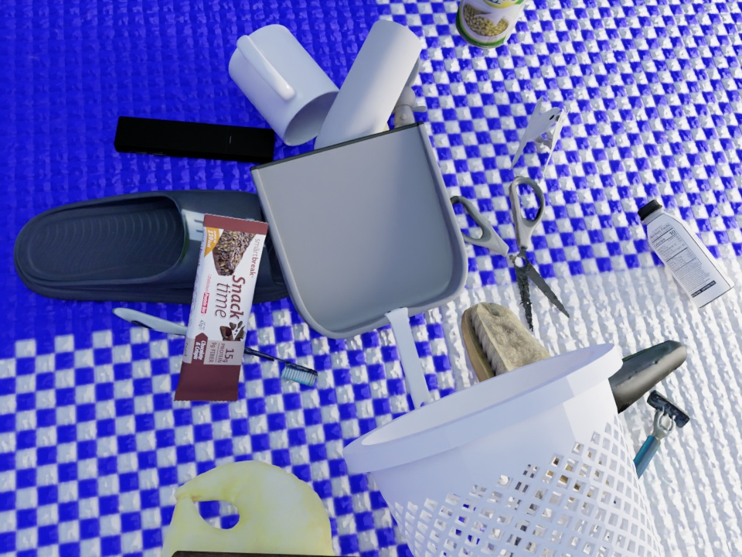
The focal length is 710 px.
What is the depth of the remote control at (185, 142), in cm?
69.2
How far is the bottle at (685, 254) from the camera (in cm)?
71.3
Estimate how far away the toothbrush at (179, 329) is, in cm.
62.4
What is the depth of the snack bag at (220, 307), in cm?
59.1
